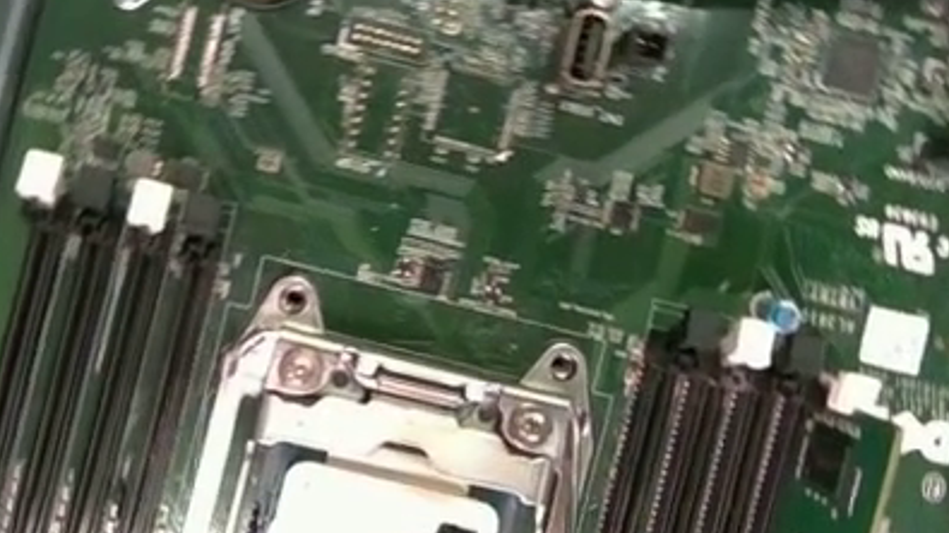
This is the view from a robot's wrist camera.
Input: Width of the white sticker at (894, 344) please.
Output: The true width of the white sticker at (894, 344) is 1.4 cm.
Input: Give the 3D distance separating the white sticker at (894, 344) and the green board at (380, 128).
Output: The distance separating the white sticker at (894, 344) and the green board at (380, 128) is roughly 11.6 cm.
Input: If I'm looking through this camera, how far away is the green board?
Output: The camera sees the green board at a depth of 19.3 cm.
